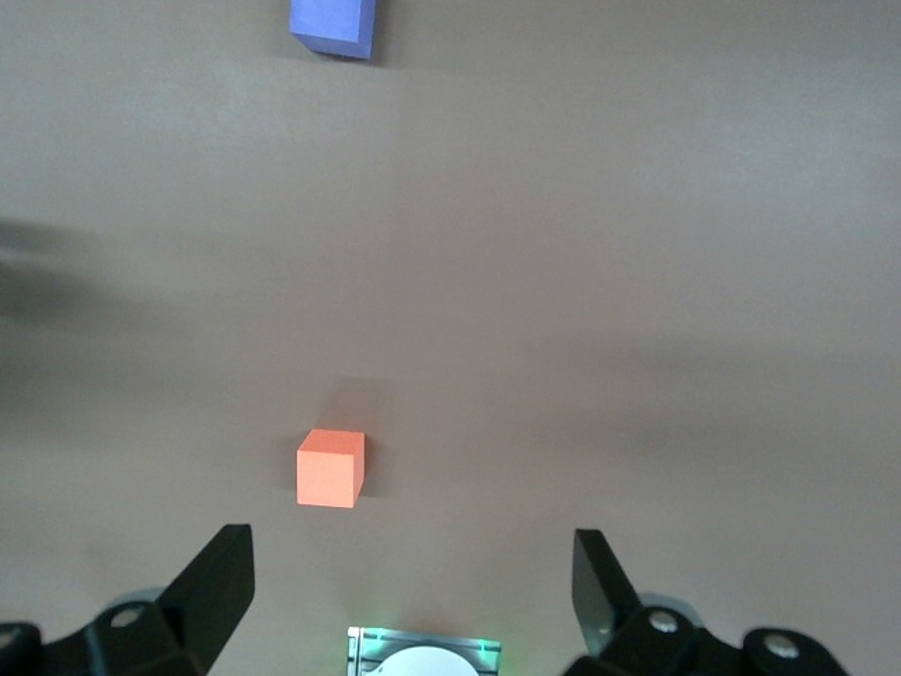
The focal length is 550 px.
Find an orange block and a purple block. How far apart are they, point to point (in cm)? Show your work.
Orange block: pixel (331, 468), depth ≈ 57.0 cm
Purple block: pixel (334, 24), depth ≈ 46.1 cm
Difference in the image plane ≈ 40.4 cm
Depth difference = 57.0 - 46.1 = 10.9 cm
Straight-line distance = √(difference in the image plane² + depth difference²) = √(40.4² + 10.9²) = 41.8 cm
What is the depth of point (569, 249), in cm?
56.4
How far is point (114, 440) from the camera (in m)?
0.63
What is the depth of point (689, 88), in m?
0.52
